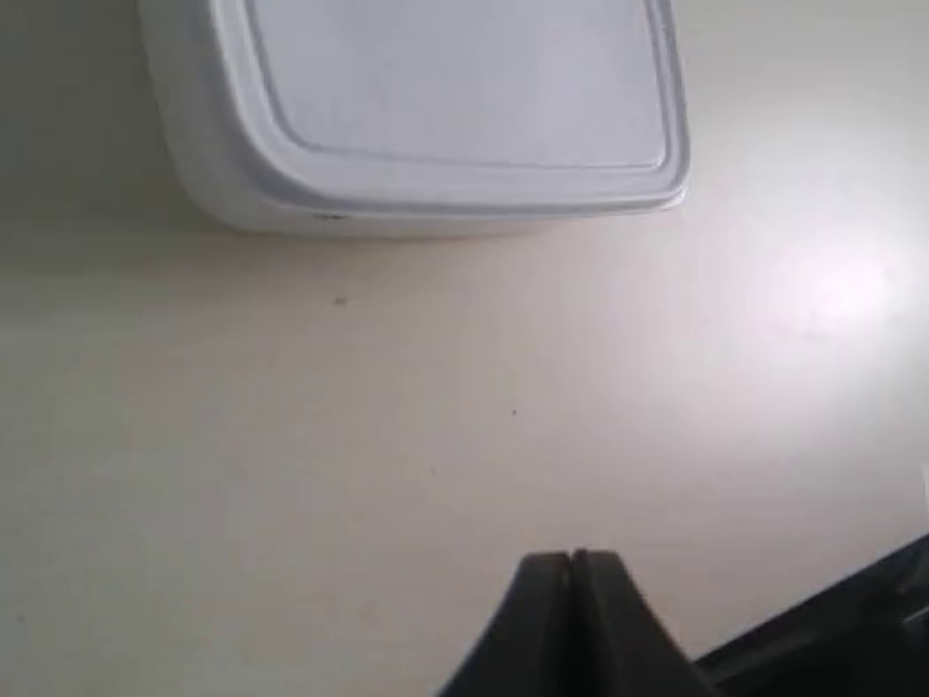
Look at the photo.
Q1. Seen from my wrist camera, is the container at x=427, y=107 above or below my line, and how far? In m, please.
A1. Up by 0.058 meters.

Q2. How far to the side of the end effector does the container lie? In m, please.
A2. Left by 0.043 meters.

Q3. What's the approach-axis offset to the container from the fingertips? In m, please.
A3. 0.179 meters.

